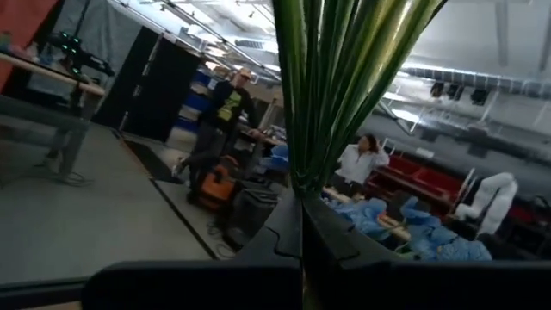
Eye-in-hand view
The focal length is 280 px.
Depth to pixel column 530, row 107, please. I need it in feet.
12.9 feet
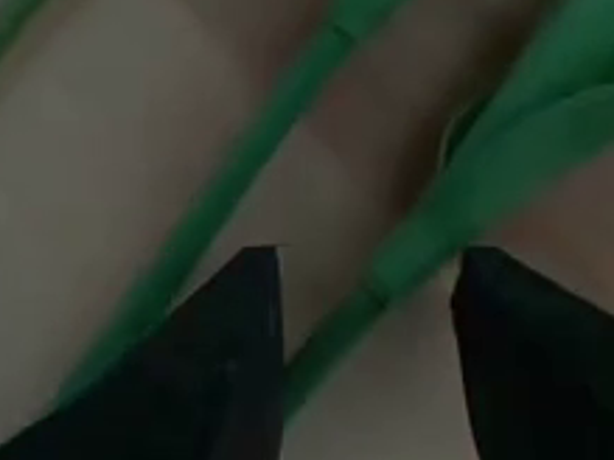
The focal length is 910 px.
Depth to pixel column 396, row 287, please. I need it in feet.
0.4 feet
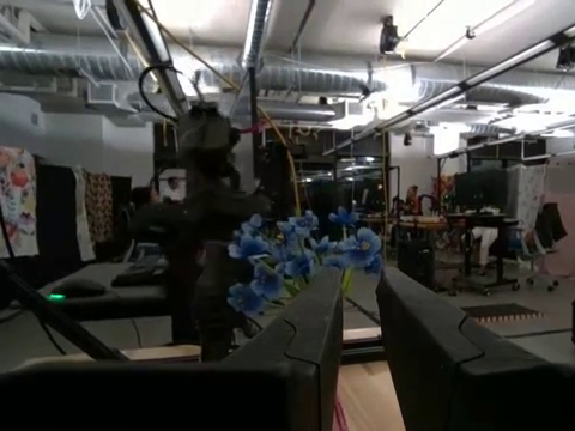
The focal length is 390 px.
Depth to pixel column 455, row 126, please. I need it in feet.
16.9 feet
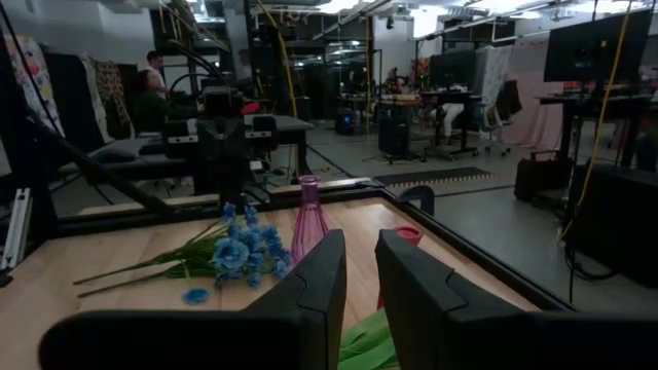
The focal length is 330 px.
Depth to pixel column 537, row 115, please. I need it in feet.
14.9 feet
